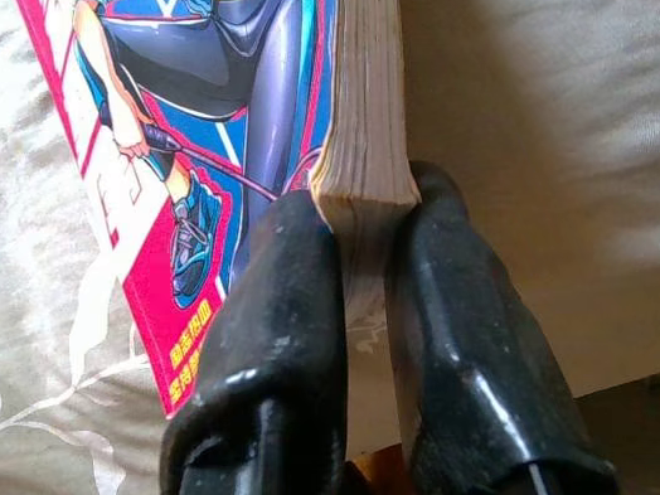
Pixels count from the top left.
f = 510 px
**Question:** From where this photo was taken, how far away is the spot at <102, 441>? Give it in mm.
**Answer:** 211

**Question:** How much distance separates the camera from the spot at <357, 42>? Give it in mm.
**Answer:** 92

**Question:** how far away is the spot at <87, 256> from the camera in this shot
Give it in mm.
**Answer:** 194

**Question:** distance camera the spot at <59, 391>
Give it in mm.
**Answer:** 211

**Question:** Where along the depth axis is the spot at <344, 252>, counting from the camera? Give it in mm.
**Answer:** 80

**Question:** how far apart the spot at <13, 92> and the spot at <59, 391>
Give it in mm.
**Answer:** 124

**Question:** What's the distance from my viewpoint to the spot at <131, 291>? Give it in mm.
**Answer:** 182

